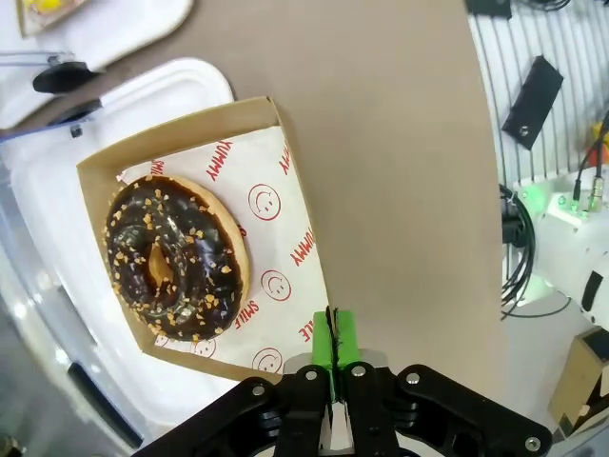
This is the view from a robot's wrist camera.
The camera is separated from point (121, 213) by 16 cm.
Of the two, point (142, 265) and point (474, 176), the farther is point (474, 176).
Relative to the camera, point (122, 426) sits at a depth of 21 cm.
